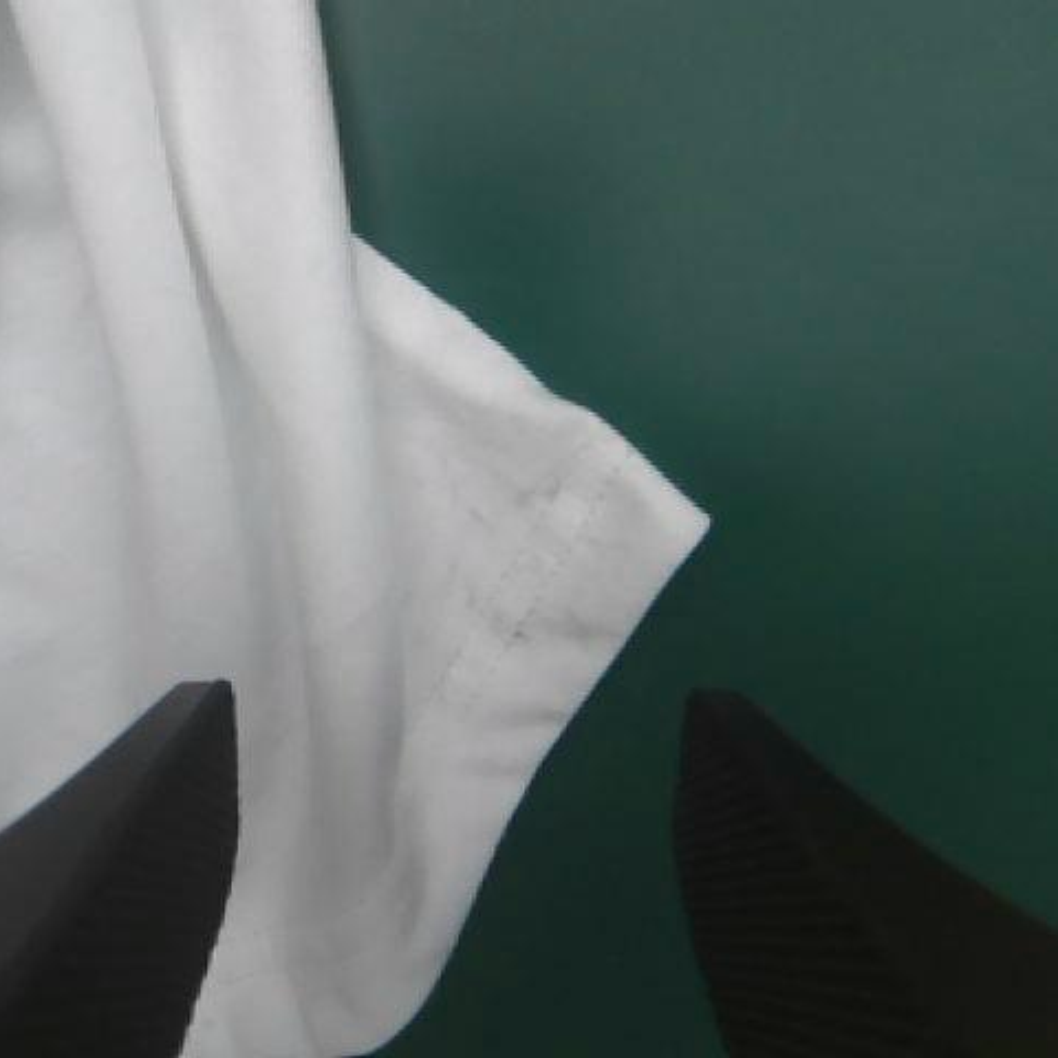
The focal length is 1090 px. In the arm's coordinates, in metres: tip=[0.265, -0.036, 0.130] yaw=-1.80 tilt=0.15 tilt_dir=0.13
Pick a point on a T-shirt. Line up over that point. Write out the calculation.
T-shirt: pixel (106, 430)
Going straight down, the gripper lands at: (470, 609)
Gap right in the picture ≈ -0.057 m
Gap up in the picture ≈ 0.027 m
Picture right, in the arm's axes = (cos(yaw), sin(yaw)) = (cos(-1.80), sin(-1.80)) = (-0.227, -0.974)
Picture up, in the arm's axes = (-sin(yaw), cos(yaw)) = (0.974, -0.227)
Move = gap right × picture right + gap up × picture up = -0.057 × (-0.227, -0.974) + 0.027 × (0.974, -0.227) = (0.039, 0.049) m
New position = tip + move = (0.265, -0.036) + (0.039, 0.049) = (0.304, 0.013) m
Length of the move = √(0.039² + 0.049²) = 0.063 m
Lined up to begin with (within 0.02 m)? 0.063 ≥ 0.02, so no
